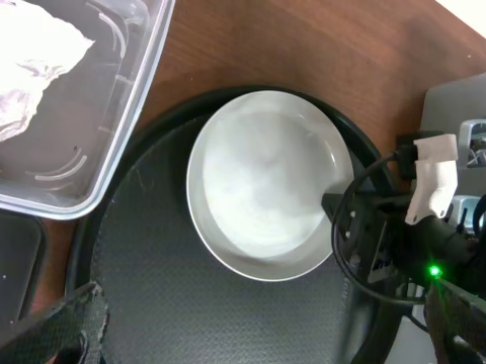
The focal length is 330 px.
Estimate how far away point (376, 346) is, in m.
0.390
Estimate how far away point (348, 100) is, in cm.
40.5
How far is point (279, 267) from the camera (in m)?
0.338
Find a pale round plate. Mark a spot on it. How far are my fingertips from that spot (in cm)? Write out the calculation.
Where the fingertips would meet: at (266, 299), depth ≈ 9.5 cm
Pale round plate: at (269, 158), depth ≈ 34.4 cm
Ahead = object depth − fingertip depth = 34.4 − 9.5 = 24.9 cm
Right of the fingertips ≈ 0.1 cm
Down from the fingertips ≈ -5.9 cm
Distance = √(ahead² + right² + down²) = √(24.9² + 0.1² + (-5.9)²) = 25.6 cm
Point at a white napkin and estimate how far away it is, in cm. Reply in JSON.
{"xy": [12, 47], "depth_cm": 22.3}
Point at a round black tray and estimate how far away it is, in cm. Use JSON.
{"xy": [197, 314], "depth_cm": 30.1}
